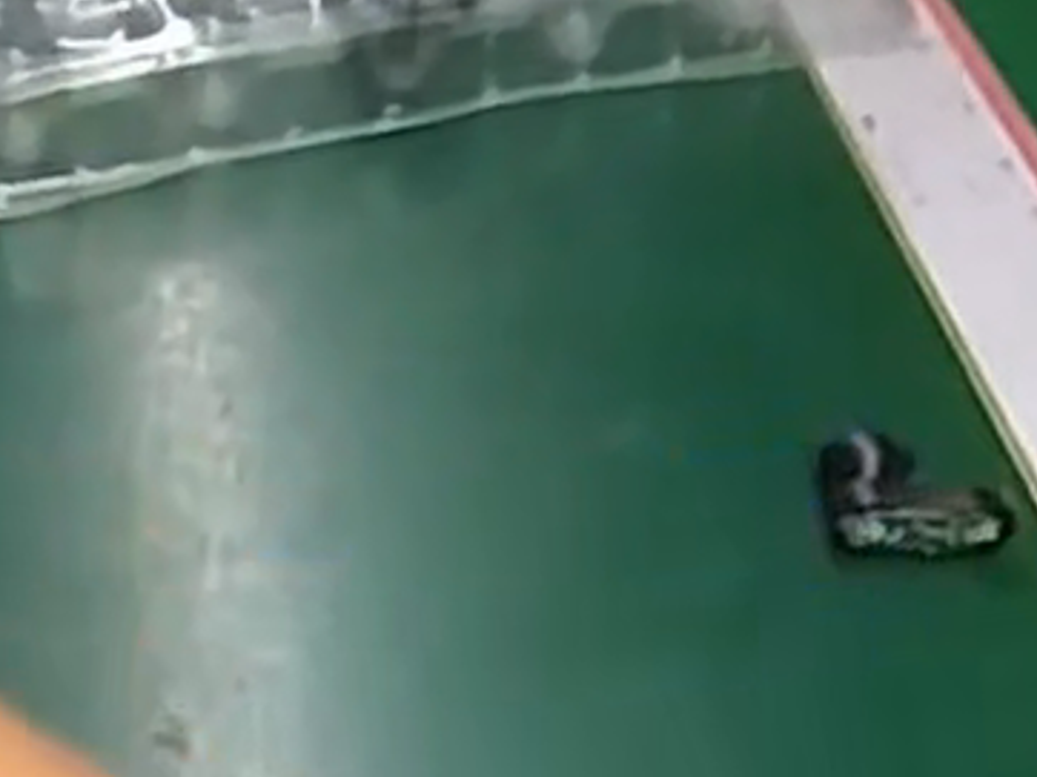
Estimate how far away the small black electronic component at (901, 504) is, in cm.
38.9
